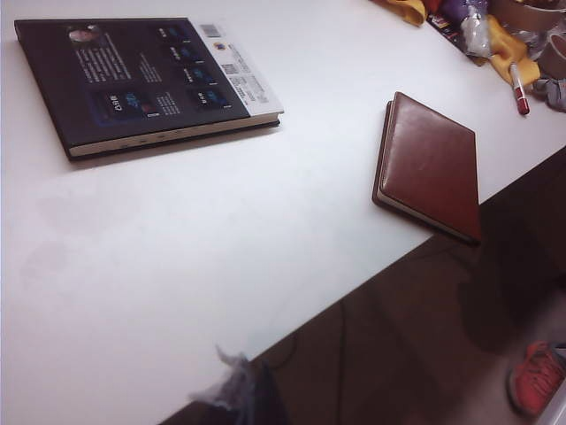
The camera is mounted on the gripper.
Prompt: How much do the fingers need to go left or right to get in line with the black book seen at 125,83? Use centimetres. Number only. Count left as positive.
Response: 16.7

Prompt: How far does the hand need to go straight ahead to be even with the black book seen at 125,83? Use centimetres. Number only.
Response: 36.8

